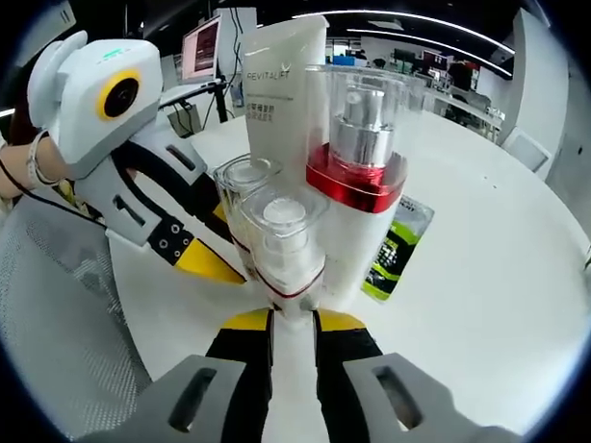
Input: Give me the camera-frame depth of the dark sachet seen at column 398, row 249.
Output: 19.3 centimetres
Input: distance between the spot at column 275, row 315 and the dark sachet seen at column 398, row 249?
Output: 13.9 centimetres
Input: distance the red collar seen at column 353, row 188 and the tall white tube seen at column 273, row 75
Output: 6.2 centimetres
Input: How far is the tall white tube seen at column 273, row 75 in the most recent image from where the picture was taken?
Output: 7.4 centimetres
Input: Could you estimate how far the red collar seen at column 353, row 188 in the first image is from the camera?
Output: 6.9 centimetres
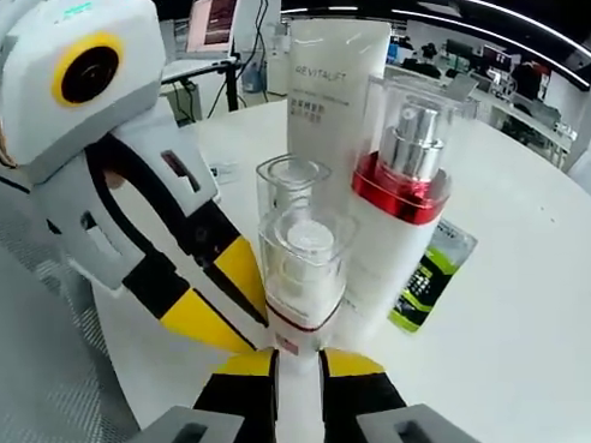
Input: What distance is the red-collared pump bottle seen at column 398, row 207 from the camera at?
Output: 8.8 centimetres
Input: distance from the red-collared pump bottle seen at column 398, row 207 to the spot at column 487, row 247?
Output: 24.5 centimetres
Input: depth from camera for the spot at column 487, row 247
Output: 23.9 centimetres
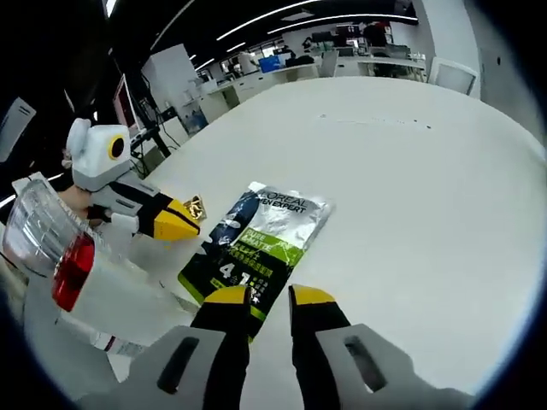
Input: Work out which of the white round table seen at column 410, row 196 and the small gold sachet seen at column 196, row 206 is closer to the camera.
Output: The white round table
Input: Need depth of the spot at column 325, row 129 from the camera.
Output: 30.2 centimetres
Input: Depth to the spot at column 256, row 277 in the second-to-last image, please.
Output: 12.1 centimetres
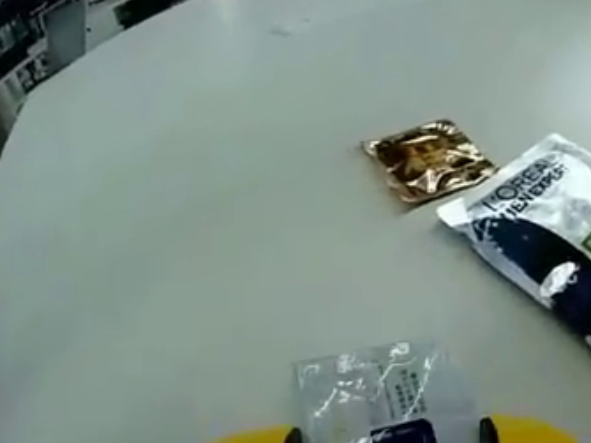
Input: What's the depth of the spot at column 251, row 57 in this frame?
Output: 37.5 centimetres
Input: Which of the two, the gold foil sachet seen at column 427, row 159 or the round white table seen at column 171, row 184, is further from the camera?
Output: The round white table
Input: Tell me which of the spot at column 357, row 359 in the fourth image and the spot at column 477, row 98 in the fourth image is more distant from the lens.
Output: The spot at column 477, row 98 in the fourth image
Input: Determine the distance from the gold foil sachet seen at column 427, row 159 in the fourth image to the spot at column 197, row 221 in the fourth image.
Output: 14.0 centimetres
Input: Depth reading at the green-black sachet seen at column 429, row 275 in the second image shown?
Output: 20.7 centimetres
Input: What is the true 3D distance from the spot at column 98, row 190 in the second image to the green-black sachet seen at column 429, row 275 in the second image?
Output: 25.1 centimetres
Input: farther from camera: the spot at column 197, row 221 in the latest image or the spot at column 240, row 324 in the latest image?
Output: The spot at column 197, row 221 in the latest image
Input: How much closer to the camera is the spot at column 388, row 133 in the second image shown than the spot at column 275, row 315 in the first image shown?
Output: 6.7 centimetres
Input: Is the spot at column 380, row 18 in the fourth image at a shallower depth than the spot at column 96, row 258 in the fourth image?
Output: No
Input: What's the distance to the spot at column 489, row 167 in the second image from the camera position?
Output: 41.1 centimetres
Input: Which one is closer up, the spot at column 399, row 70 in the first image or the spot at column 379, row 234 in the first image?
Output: The spot at column 379, row 234 in the first image
